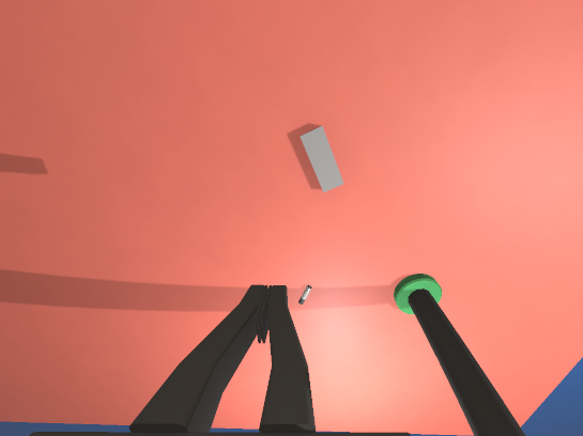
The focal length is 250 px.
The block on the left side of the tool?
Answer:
no
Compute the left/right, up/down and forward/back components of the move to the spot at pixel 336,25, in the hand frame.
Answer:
0.053 m right, 0.206 m up and 0.277 m forward
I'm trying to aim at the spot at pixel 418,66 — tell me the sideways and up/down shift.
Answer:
0.164 m right and 0.165 m up
